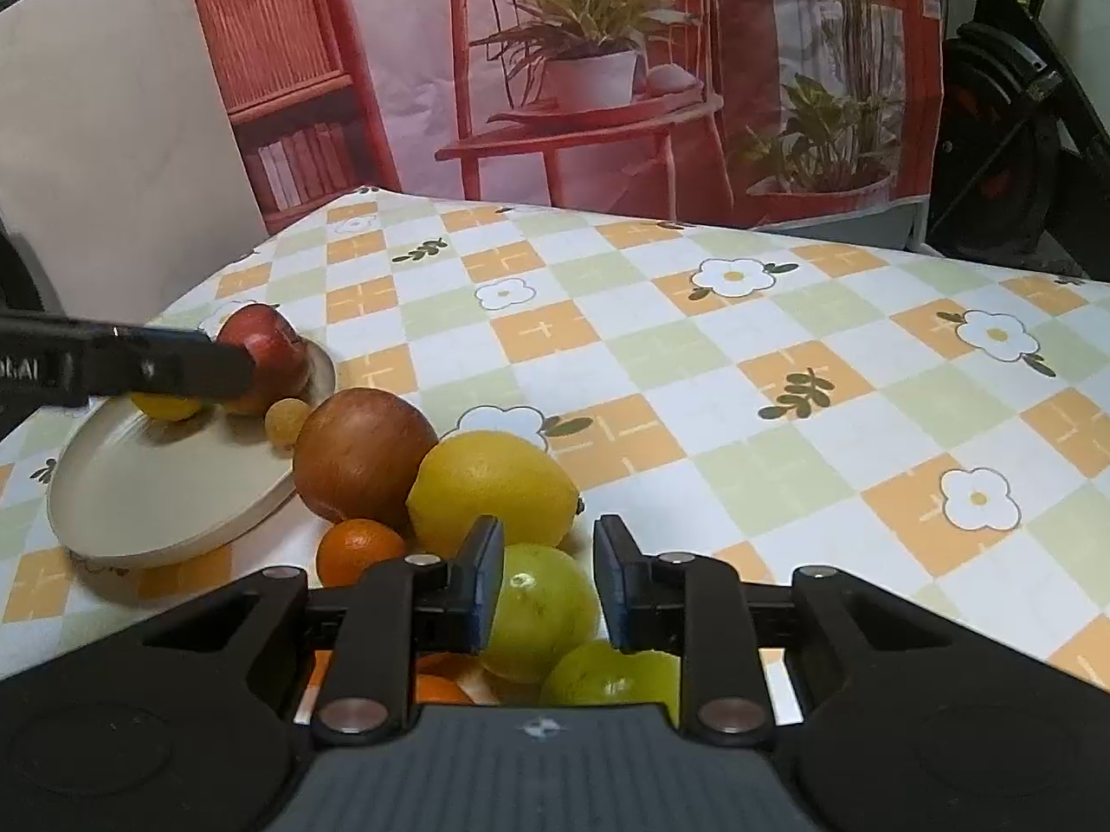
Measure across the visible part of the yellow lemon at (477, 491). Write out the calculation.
Actual span ≈ 6.2 cm
Opposite edges: (408, 497), (573, 484)
Apparent span = √((573 - 408)² + (497 - 484)²) = 166 px
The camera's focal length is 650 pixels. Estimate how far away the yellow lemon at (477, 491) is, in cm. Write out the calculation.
Distance = focal length × actual span / apparent span = 650 × 6.2 / 166 = 24.3 cm
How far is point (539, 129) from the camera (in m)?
0.910
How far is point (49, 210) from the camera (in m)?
1.008
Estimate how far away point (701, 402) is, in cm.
31.7
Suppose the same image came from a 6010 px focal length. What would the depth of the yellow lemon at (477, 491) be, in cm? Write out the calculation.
Distance = focal length × actual span / apparent span = 6010 × 6.2 / 166 = 224.5 cm
